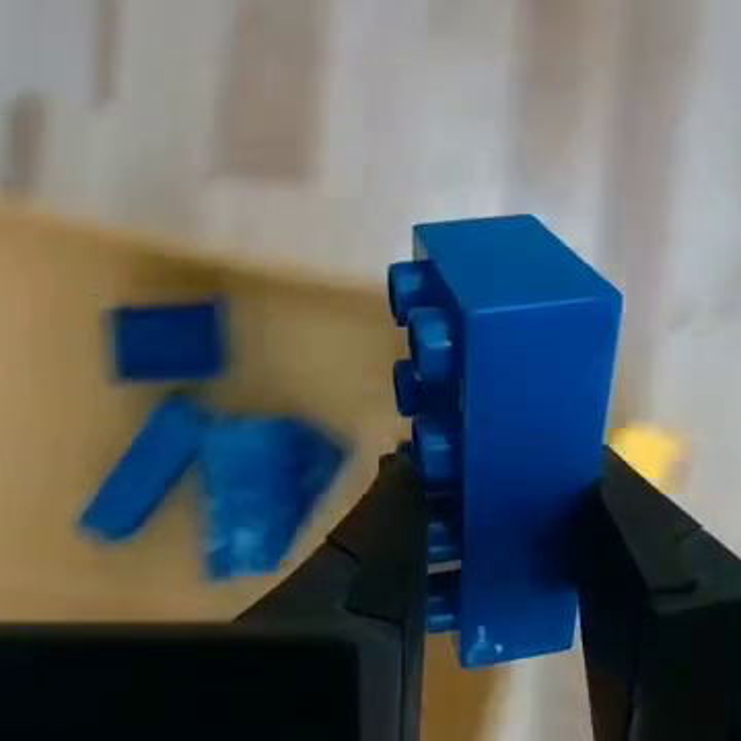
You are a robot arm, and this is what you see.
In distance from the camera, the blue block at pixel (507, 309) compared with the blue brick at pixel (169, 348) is closer.
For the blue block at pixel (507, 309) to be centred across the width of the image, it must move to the left.
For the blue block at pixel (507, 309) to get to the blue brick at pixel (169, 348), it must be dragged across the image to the left.
